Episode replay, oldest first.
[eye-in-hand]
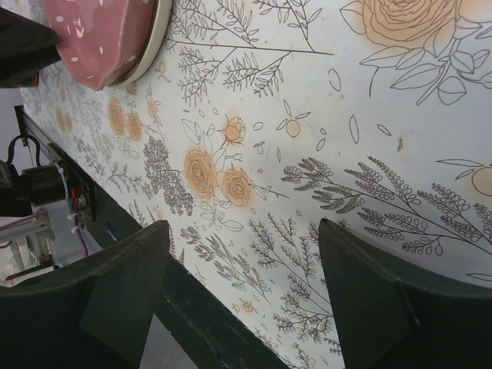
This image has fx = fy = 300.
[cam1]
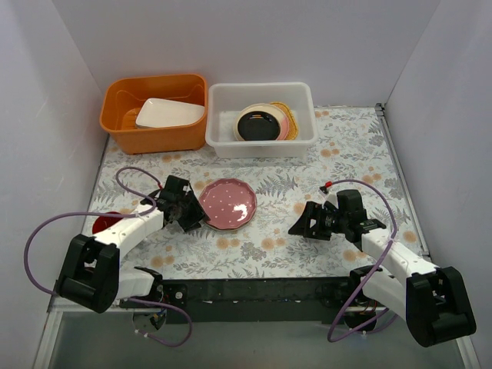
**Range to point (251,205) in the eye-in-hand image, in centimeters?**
20.3

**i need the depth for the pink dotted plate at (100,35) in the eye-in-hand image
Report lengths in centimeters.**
25.4

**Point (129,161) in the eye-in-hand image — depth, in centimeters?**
32.3

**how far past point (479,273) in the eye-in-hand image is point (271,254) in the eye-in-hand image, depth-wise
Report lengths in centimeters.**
8.3

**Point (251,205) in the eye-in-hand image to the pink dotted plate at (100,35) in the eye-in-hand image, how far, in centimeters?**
19.7

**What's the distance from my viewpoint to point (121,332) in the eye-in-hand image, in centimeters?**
9.3

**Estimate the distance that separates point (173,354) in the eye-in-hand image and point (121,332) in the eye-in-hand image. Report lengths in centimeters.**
33.4

